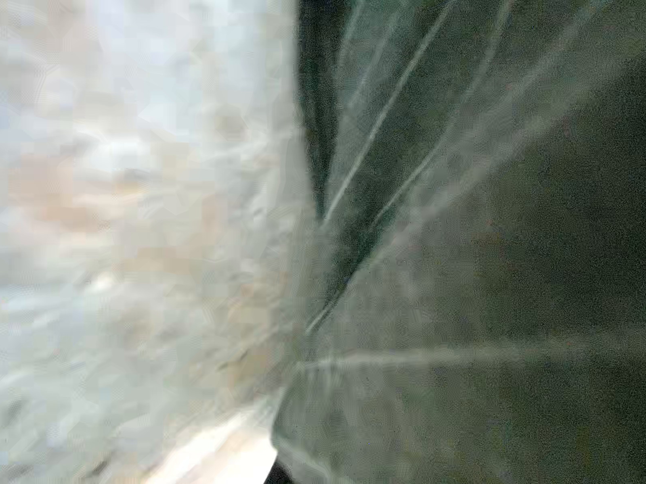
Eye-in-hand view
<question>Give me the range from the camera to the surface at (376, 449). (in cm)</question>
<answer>7.5</answer>
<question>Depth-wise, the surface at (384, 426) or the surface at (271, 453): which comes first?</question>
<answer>surface at (384, 426)</answer>
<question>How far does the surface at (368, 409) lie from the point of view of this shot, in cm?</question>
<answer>8.1</answer>
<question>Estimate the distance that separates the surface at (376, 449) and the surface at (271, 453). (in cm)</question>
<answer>4.8</answer>
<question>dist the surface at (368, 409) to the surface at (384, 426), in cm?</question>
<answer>0.7</answer>
